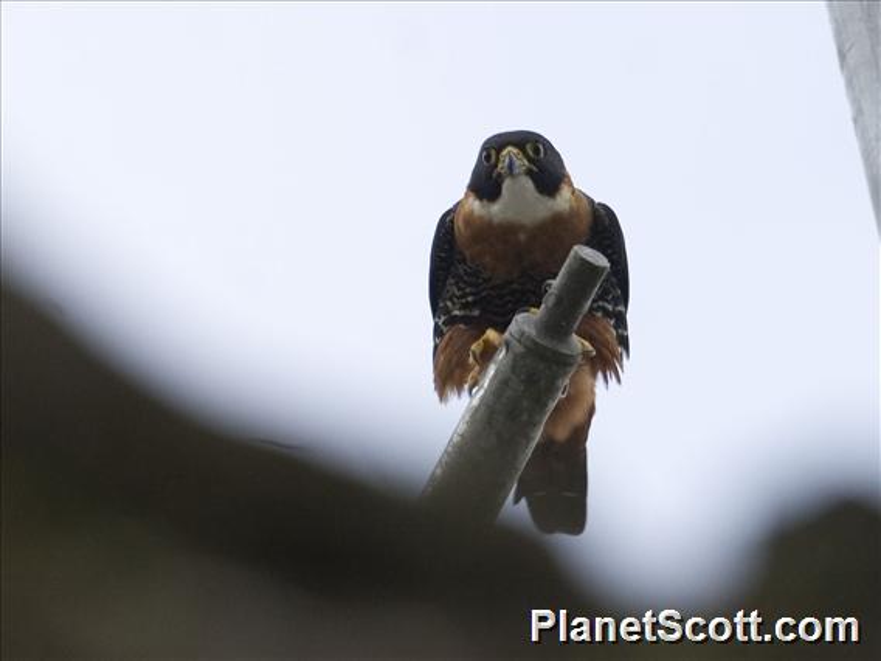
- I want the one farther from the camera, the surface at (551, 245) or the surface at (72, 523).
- the surface at (551, 245)
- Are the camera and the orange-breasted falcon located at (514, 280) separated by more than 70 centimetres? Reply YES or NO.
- YES
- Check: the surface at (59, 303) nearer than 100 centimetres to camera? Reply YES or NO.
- YES
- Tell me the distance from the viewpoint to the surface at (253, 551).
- approx. 70.1 centimetres
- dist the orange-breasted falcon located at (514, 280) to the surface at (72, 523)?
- approx. 90.5 centimetres
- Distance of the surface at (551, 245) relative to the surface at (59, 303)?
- approx. 90.5 centimetres
